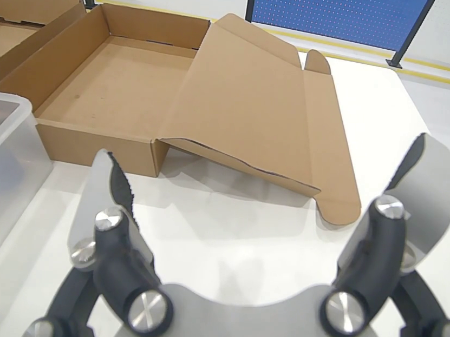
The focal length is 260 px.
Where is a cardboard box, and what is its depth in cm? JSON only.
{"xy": [130, 82], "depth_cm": 43.2}
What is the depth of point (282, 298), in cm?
25.1
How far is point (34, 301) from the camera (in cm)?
21.6
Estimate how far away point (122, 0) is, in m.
2.361
